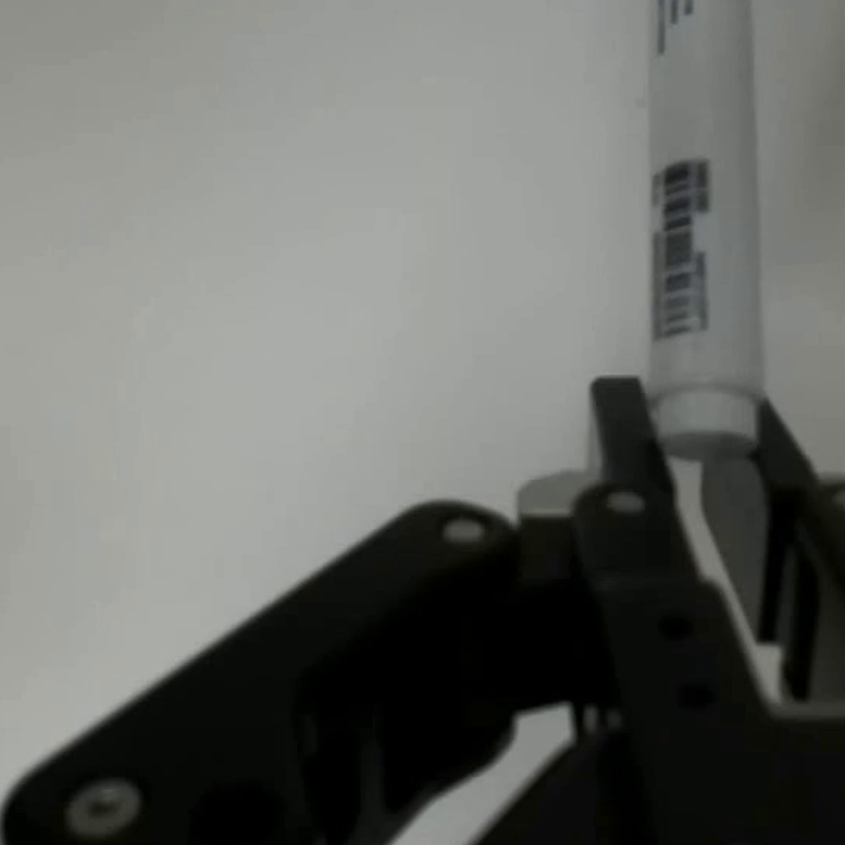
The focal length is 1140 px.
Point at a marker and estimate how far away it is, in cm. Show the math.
Location: (701, 197)
Edges: (650, 112), (752, 108)
Size in pixels = √((752 - 650)² + (112 - 108)²) = 102 px
Actual size ≈ 1.5 cm
Distance from the camera = focal length × actual size / size in pixels = 1140 × 1.5 / 102 = 16.8 cm
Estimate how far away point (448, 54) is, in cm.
22.5
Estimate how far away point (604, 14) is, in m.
0.218
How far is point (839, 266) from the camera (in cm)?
22.1
